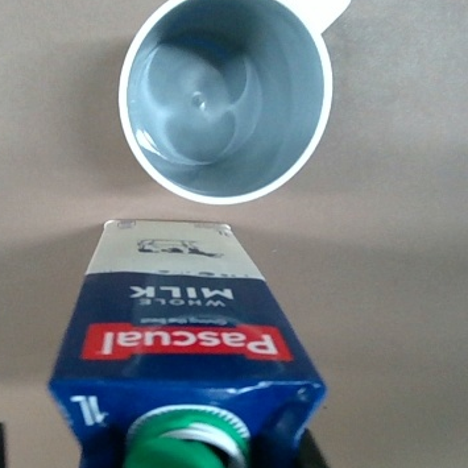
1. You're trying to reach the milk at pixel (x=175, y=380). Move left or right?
Right.
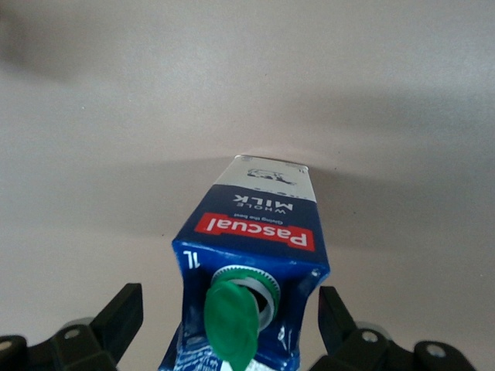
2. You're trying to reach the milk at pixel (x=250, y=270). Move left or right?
Right.
